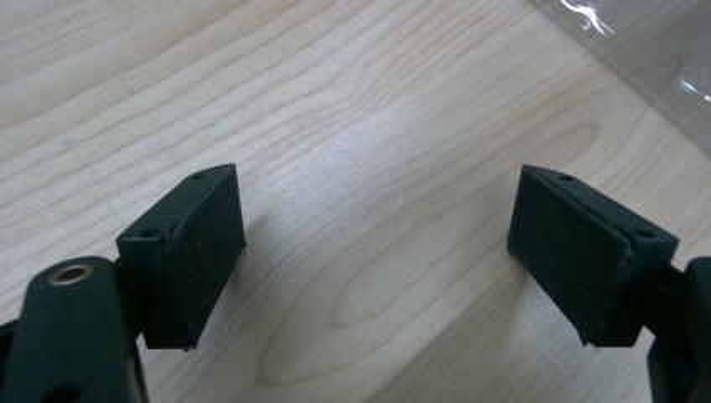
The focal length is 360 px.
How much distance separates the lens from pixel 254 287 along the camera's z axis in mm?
95

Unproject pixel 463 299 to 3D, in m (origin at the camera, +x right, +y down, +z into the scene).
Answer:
(0.029, 0.026, 0.095)

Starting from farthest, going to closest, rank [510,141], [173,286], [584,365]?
[510,141], [584,365], [173,286]

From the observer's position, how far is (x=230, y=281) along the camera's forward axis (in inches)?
3.77

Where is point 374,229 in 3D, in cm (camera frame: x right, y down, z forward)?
(0.6, 0.8, 10.3)

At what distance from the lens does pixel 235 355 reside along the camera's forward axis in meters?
0.088

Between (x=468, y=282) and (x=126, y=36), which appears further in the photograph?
(x=126, y=36)

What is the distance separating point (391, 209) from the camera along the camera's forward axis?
0.345 ft

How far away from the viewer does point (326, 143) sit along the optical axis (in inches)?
4.48

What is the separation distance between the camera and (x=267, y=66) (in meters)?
0.126

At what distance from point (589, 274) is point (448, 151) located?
58 mm

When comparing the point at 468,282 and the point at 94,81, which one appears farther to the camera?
the point at 94,81

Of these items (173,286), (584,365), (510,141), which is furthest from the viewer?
(510,141)

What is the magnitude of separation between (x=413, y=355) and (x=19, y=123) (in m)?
0.138

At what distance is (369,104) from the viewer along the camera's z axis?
120mm

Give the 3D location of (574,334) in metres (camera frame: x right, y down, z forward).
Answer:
(0.057, 0.034, 0.092)

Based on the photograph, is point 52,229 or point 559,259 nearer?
point 559,259

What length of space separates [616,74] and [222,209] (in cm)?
14.0

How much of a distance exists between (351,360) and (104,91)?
0.116 meters

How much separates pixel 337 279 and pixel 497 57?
97mm

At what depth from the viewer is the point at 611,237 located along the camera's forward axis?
60 mm

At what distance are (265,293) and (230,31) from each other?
97 millimetres

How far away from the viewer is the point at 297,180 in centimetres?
10.8
